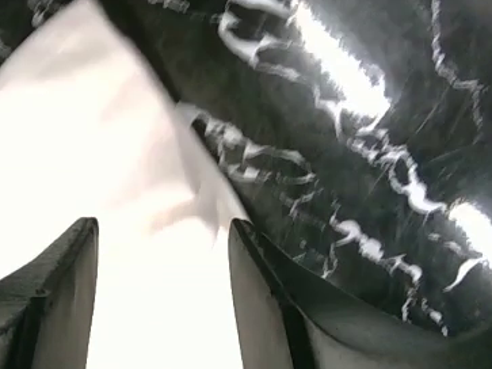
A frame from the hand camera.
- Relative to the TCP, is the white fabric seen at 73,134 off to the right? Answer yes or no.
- no
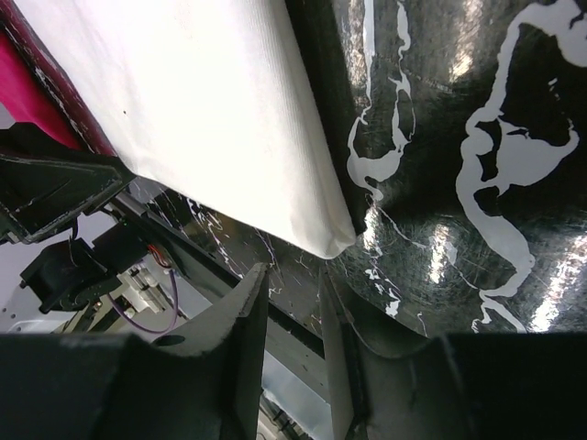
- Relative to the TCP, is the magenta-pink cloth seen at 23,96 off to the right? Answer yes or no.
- no
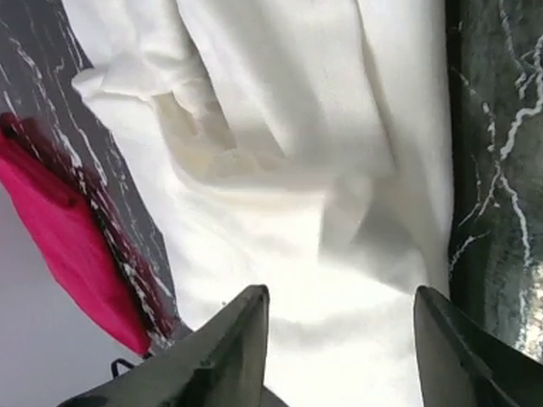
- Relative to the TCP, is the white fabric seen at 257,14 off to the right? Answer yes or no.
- no
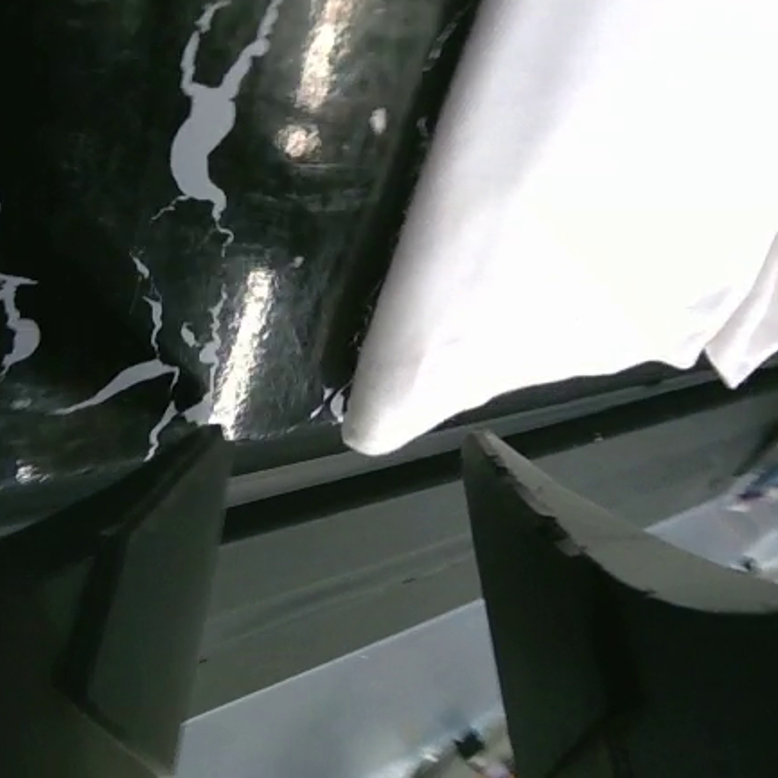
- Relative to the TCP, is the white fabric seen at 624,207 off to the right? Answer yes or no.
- yes
